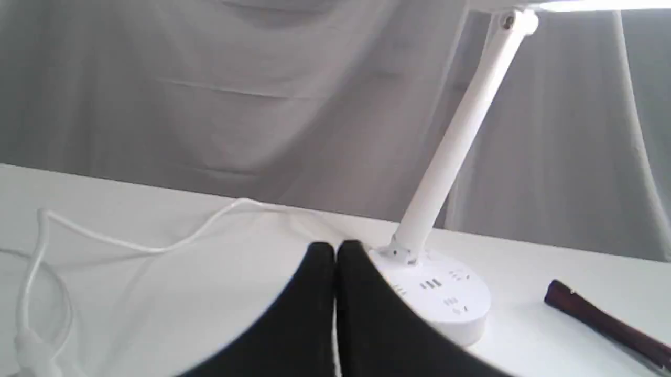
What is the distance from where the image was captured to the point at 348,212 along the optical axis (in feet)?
4.925

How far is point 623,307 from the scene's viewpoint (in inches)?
23.10

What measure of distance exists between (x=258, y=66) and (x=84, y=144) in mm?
603

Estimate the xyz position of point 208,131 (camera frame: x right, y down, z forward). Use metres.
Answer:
(-0.379, -0.093, 1.471)

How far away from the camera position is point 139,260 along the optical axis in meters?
0.521

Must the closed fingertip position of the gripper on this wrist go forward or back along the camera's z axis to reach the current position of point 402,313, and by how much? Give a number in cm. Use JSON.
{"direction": "back", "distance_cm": 4.1}

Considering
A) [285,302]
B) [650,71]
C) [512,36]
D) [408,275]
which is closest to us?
[285,302]

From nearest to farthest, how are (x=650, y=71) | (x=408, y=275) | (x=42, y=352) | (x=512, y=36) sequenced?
1. (x=42, y=352)
2. (x=512, y=36)
3. (x=408, y=275)
4. (x=650, y=71)

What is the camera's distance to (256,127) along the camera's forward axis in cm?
146.3

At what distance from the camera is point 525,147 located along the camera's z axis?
4.730ft

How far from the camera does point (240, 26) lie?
4.584 ft

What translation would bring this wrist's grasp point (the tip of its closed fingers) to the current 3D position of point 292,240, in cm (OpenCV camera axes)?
(-5.1, 7.4, 49.5)

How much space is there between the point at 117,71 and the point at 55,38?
0.199 metres

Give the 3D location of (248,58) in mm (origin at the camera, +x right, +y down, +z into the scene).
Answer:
(-246, -307, 1418)

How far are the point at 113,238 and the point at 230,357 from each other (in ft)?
1.786

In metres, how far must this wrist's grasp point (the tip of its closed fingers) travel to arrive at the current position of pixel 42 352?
0.272

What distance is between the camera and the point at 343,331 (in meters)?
0.091

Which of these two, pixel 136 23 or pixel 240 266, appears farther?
pixel 136 23

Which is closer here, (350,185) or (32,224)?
(32,224)

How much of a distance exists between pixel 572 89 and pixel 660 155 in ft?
1.110

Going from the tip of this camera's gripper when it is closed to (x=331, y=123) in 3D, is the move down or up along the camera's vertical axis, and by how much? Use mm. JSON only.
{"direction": "up", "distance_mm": 144}

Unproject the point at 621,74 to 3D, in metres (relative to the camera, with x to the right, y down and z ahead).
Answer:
(0.832, -0.247, 1.356)

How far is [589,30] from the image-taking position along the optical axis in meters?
1.338

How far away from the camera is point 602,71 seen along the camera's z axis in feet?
4.476

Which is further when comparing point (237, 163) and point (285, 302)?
point (237, 163)

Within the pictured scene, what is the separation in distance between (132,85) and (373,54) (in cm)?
73.7

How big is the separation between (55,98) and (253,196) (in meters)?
0.671
